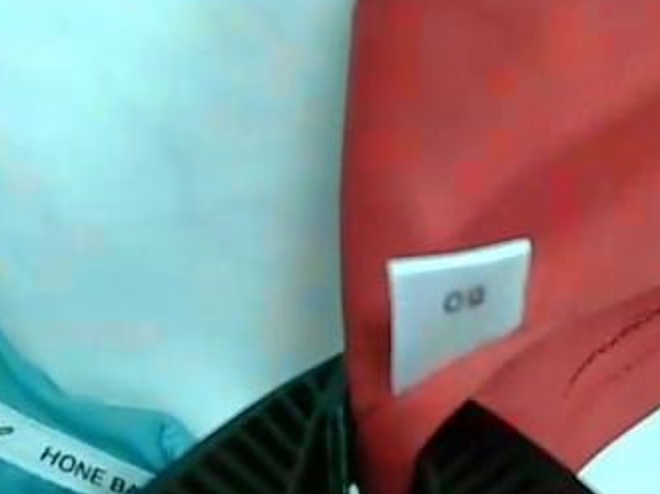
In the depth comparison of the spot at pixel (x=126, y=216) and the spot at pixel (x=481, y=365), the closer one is the spot at pixel (x=481, y=365).
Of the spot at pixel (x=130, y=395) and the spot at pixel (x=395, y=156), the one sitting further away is the spot at pixel (x=130, y=395).
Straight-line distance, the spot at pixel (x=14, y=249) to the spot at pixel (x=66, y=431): 1.5 inches.
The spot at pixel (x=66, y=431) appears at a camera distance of 7.3 inches.
